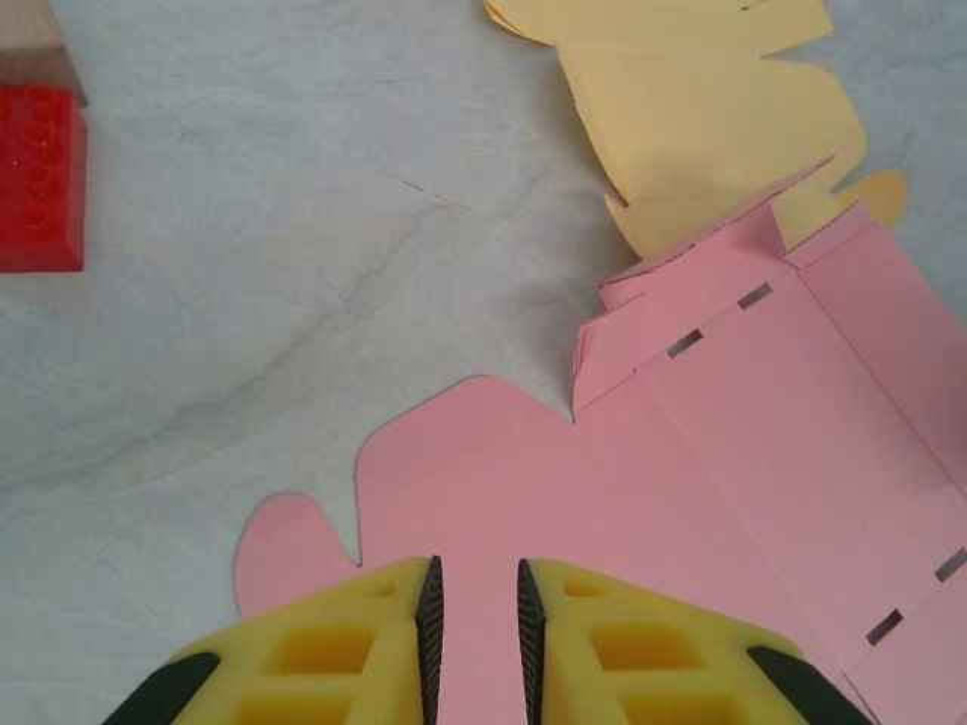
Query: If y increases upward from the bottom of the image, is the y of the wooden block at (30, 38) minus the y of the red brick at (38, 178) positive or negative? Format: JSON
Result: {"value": "positive"}
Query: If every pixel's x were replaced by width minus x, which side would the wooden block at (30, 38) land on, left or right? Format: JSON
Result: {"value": "right"}
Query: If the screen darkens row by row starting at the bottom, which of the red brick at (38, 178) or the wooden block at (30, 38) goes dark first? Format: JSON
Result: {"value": "the red brick"}
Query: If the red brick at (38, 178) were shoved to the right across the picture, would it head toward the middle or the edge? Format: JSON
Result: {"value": "the middle"}
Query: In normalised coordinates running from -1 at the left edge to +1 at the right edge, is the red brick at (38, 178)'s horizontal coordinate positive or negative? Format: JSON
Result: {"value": "negative"}
